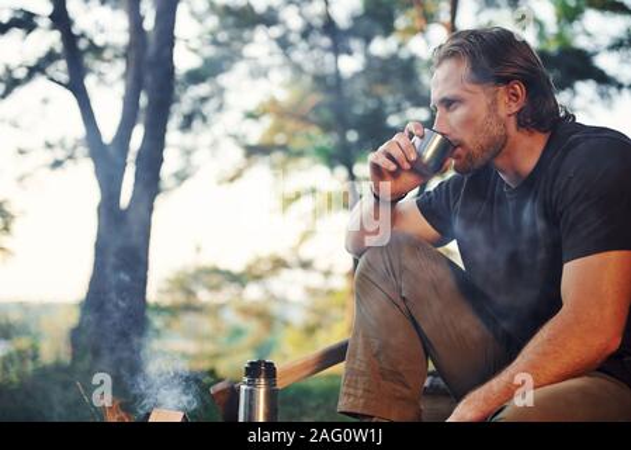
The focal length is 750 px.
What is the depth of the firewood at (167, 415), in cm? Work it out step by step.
Edge pixels: (148, 415), (186, 415)
True size across the view ≈ 8.9 cm
Apparent size = 186 - 148 = 38 px
Depth = focal length × true size / apparent size = 750 × 8.9 / 38 = 175.7 cm
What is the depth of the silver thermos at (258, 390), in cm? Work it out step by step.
Edge pixels: (259, 359), (257, 422)
True size across the view ≈ 12.6 cm
Apparent size = √((259 - 257)² + (422 - 359)²) = 63 px
Depth = focal length × true size / apparent size = 750 × 12.6 / 63 = 150.0 cm
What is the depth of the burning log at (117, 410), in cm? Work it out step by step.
Edge pixels: (103, 417), (133, 417)
True size across the view ≈ 8.1 cm
Apparent size = 133 - 103 = 30 px
Depth = focal length × true size / apparent size = 750 × 8.1 / 30 = 202.5 cm
